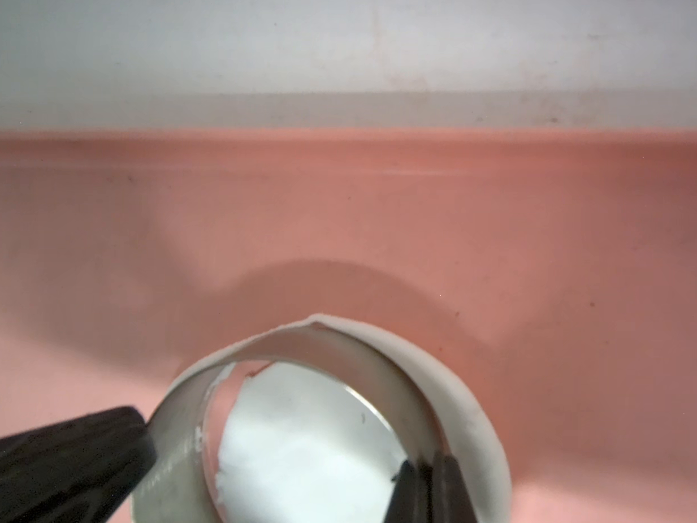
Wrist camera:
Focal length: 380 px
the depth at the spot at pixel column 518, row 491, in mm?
Around 102mm.
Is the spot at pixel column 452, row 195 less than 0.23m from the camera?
Yes.
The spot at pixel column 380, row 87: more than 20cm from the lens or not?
No.
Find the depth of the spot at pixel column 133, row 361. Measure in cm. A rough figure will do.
Around 15cm.
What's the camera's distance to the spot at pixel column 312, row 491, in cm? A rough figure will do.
Around 12cm.
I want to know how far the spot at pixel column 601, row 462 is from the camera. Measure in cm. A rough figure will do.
Around 9cm.
